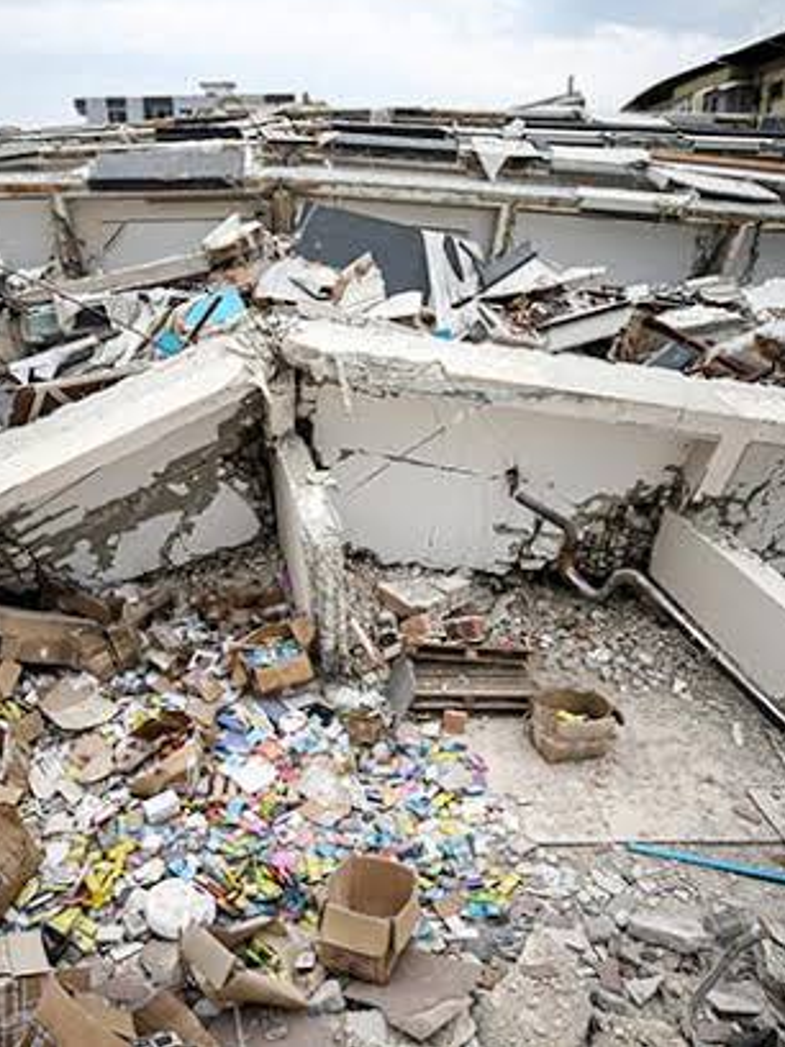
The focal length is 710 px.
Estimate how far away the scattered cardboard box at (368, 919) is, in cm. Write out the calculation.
Opposite edges: (368, 853), (368, 982)
True size ≈ 34.2 cm
Size in the image = 982 - 853 = 129 px
Depth = focal length · true size / size in the image = 710 · 34.2 / 129 = 188.2 cm
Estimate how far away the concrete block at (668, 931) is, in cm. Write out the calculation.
Opposite edges: (626, 915), (710, 942)
True size ≈ 25.2 cm
Size in the image = √((710 - 626)² + (942 - 915)²) = 88 px
Depth = focal length · true size / size in the image = 710 · 25.2 / 88 = 203.3 cm
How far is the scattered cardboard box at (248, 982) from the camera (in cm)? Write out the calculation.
Opposite edges: (179, 952), (298, 952)
True size ≈ 30.0 cm
Size in the image = 298 - 179 = 119 px
Depth = focal length · true size / size in the image = 710 · 30.0 / 119 = 179.0 cm
